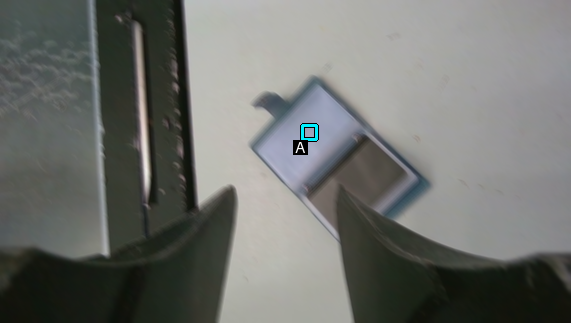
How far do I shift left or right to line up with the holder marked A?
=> Right 1.0 inches
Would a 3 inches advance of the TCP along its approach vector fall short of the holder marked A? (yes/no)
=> Yes
